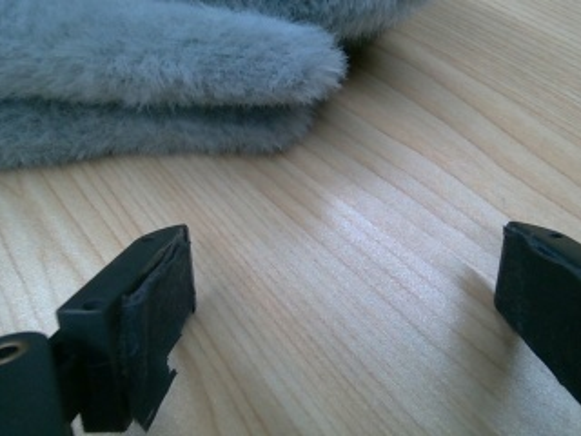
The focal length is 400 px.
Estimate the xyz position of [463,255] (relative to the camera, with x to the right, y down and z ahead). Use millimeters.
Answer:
(48, 10, 106)

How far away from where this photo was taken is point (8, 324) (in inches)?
4.05

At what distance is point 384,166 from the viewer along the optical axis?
0.399 ft

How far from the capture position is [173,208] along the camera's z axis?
0.118 m

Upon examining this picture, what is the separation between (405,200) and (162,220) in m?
0.071

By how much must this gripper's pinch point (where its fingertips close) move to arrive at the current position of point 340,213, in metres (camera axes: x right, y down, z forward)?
(0.000, -0.008, 0.003)

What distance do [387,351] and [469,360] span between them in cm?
2.0

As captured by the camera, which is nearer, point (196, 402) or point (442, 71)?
point (196, 402)

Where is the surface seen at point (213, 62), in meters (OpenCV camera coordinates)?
(-0.021, -0.042, 0.108)

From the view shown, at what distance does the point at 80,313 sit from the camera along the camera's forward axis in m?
0.059

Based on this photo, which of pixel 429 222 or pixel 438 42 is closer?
pixel 429 222

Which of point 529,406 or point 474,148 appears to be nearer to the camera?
point 529,406

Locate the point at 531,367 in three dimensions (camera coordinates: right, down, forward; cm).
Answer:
(5.8, 3.6, 9.1)

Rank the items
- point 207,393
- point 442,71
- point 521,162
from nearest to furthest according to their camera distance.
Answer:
point 207,393
point 521,162
point 442,71

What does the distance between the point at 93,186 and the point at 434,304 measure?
0.104 metres

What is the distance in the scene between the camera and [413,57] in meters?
0.145

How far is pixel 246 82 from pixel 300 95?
0.015m

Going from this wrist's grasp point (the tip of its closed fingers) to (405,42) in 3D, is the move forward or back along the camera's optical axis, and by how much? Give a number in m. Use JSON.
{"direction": "forward", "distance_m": 0.037}

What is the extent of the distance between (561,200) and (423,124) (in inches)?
1.88

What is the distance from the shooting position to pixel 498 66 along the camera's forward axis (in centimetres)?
14.1

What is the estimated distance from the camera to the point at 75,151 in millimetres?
124

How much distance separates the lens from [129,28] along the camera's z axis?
10.8 cm

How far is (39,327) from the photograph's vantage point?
0.102 m

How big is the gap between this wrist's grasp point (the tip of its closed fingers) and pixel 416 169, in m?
0.034

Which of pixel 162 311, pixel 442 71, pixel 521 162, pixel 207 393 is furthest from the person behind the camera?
pixel 442 71

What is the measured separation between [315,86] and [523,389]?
0.093 metres

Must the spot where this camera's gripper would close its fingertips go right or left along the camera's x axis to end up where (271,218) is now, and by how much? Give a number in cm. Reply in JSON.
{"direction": "left", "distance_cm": 2.0}
